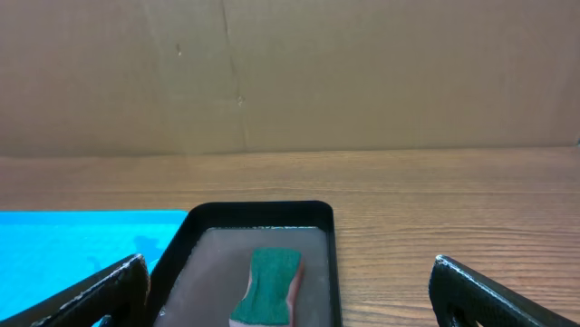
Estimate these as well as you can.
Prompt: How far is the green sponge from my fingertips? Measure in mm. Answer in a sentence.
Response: That's about 194mm.

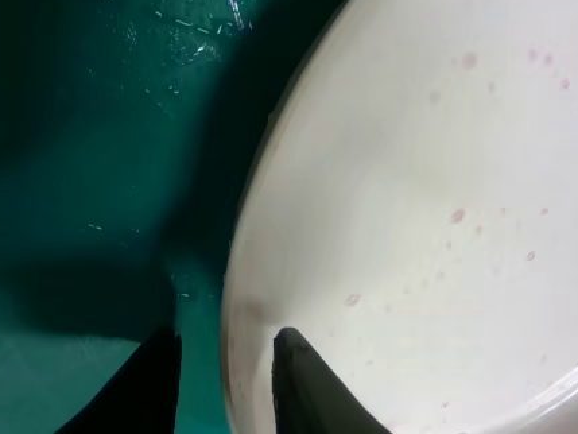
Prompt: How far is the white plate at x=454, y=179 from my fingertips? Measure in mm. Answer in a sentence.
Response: That's about 67mm.

